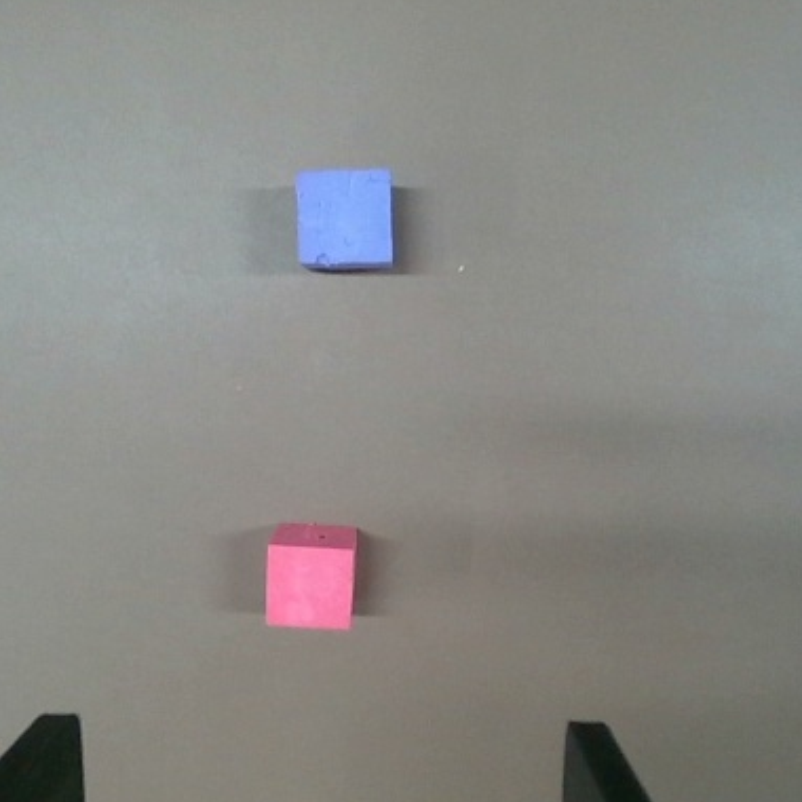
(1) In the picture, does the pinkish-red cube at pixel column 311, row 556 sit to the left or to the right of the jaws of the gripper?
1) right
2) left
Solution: 2
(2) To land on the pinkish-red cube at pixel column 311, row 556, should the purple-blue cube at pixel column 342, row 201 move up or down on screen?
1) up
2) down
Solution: 2
